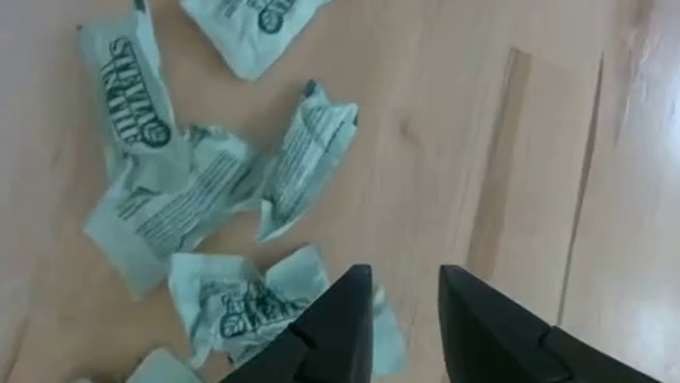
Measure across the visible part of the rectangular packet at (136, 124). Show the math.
True size ≈ 5.3 cm
Endpoints: (108, 19), (155, 190)
Apparent size = √((155 − 108)² + (190 − 19)²) = 177 px
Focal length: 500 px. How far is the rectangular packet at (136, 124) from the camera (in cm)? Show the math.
Distance = focal length × true size / apparent size = 500 × 5.3 / 177 = 15.0 cm
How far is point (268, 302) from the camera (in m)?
0.148
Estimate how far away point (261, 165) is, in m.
0.160
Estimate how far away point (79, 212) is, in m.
0.144
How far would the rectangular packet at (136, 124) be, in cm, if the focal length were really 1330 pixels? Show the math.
Distance = focal length × true size / apparent size = 1330 × 5.3 / 177 = 39.8 cm
